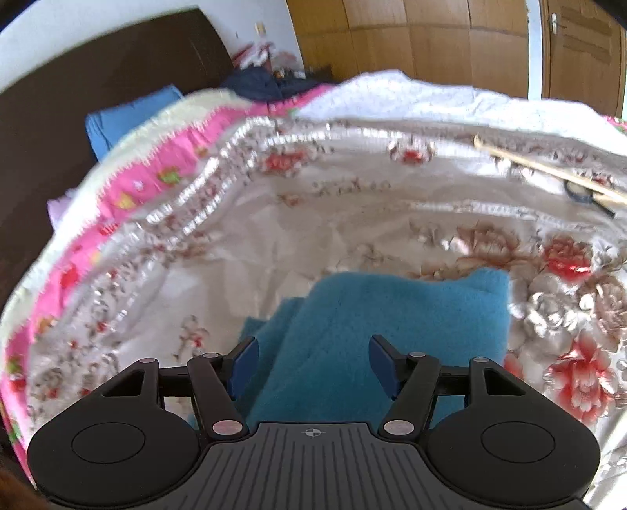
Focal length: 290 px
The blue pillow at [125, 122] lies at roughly 63 cm from the camera.
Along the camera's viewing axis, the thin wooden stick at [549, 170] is 39 cm out.
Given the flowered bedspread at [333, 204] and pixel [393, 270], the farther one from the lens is the flowered bedspread at [333, 204].
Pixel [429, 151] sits 48 cm from the camera.
